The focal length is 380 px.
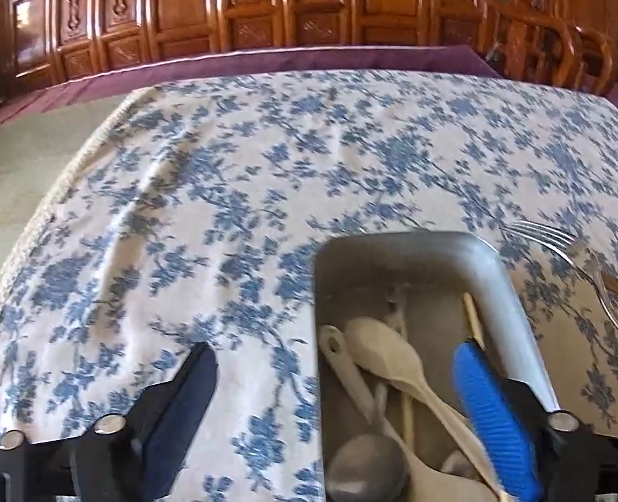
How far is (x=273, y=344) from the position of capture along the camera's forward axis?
252mm

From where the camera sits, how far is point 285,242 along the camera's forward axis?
1.055ft

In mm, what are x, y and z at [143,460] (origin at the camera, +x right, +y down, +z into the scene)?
(-36, 45, 68)

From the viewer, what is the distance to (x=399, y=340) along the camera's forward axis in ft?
0.728

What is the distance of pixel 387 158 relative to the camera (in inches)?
16.10

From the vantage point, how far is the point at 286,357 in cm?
24.5

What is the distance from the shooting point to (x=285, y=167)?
40.6 cm

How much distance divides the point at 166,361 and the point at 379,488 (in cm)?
16.2

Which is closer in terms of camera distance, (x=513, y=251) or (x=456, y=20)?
(x=513, y=251)

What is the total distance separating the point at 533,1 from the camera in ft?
3.247

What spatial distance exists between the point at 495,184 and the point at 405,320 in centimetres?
20.9

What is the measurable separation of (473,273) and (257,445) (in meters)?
0.186

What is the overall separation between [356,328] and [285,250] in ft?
0.348

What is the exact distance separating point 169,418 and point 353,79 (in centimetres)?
61.2

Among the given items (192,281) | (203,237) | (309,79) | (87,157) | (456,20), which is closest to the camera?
(192,281)

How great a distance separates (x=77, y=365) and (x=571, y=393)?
14.02 inches

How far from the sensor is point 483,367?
0.321 ft

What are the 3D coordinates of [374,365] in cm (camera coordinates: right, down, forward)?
(3.8, 6.7, 21.5)

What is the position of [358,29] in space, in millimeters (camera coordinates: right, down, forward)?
(155, -739, 1111)

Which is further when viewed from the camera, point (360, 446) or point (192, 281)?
point (192, 281)

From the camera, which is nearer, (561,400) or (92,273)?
(561,400)

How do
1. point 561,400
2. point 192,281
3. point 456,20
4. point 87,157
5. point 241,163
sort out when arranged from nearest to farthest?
point 561,400
point 192,281
point 241,163
point 87,157
point 456,20

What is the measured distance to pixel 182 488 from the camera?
18.3cm
